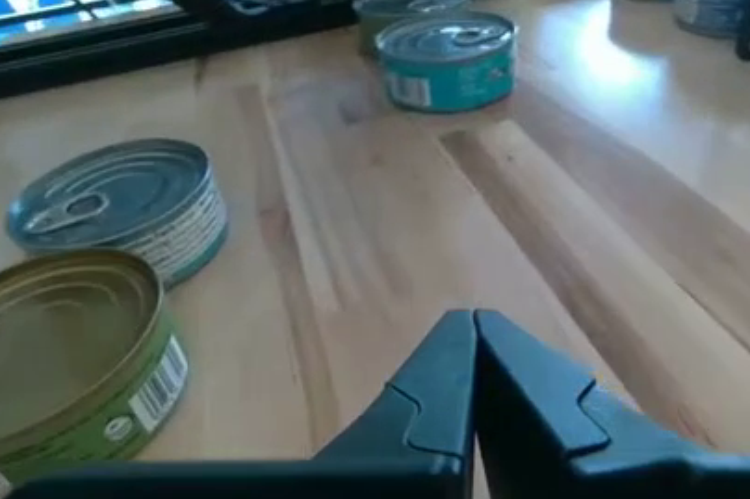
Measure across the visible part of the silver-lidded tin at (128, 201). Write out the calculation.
Actual span ≈ 9.0 cm
Opposite edges: (36, 180), (226, 225)
Span in pixels = √((226 - 36)² + (225 - 180)²) = 195 px
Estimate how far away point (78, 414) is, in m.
0.172
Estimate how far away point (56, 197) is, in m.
0.262
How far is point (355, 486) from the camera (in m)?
0.035
